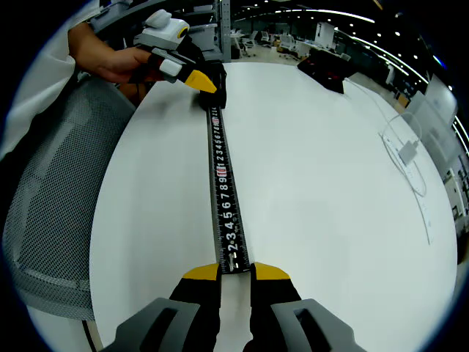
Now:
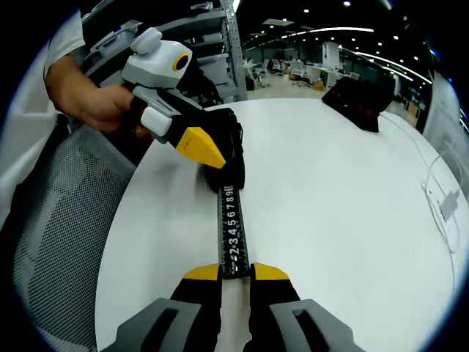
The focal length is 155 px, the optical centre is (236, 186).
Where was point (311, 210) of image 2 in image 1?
[271, 122]
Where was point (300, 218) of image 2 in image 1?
[262, 125]
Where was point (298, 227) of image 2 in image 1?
[261, 129]
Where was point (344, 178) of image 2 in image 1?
[300, 111]
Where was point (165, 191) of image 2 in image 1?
[165, 115]
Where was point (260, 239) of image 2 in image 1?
[234, 133]
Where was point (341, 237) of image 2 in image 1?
[294, 138]
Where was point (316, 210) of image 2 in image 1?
[274, 123]
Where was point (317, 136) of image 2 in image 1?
[284, 88]
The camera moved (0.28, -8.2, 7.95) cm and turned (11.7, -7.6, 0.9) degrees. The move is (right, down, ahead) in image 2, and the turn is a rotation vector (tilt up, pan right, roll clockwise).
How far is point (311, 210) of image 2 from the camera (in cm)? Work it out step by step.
Same point in image 1: (271, 122)
Lens distortion: too large to triangulate
Depth ≈ 15.6 cm
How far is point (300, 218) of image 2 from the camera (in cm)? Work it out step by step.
Same point in image 1: (262, 125)
Lens distortion: too large to triangulate
Depth ≈ 15.2 cm
